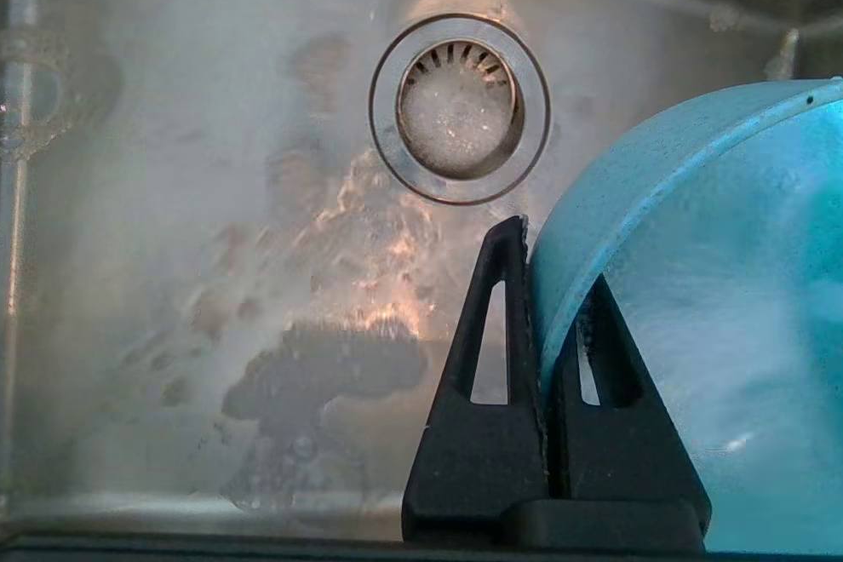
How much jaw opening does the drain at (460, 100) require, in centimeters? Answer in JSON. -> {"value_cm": 11.4}
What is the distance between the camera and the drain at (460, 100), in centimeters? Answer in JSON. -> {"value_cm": 34.0}
